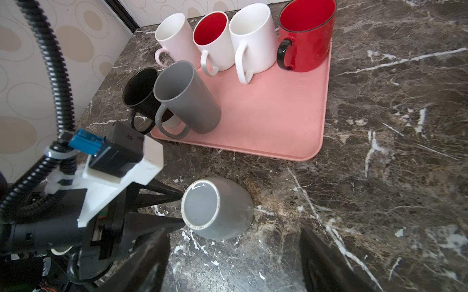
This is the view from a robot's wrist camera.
Left/right offset of the pink tray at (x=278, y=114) with respect to the end effector? Use cm. Digits only. Positive means left.
-9
How far away from the viewer does the mug sit? Use cm. Digits only.
18
In order to align with the mug, should the arm translate left or right?
left
